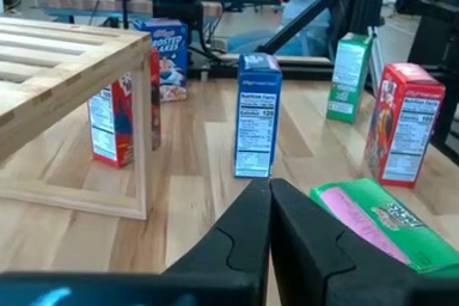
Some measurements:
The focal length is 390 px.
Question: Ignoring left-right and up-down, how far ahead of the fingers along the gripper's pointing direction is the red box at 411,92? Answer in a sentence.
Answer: It's 11.1 in.

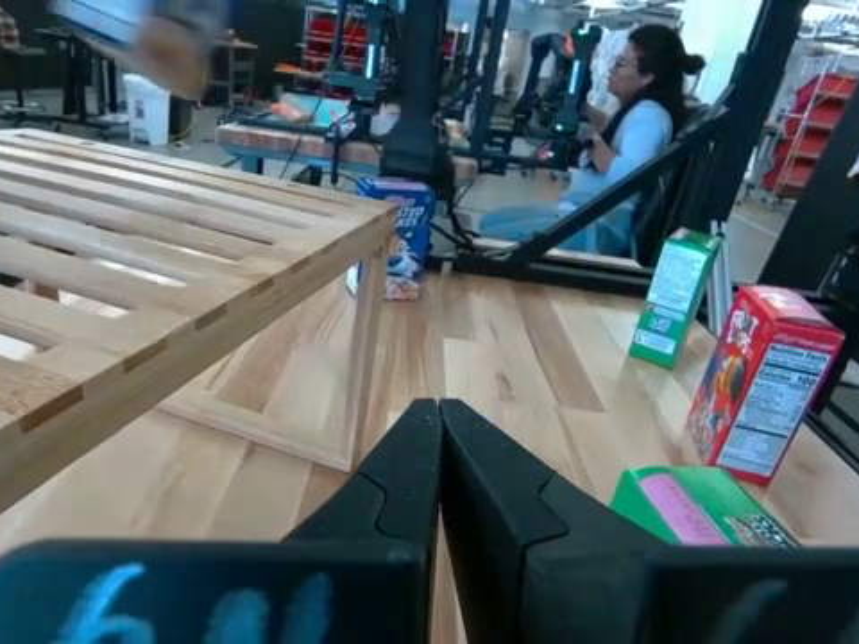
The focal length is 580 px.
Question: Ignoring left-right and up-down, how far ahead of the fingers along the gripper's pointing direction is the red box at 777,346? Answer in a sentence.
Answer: It's 9.6 in.

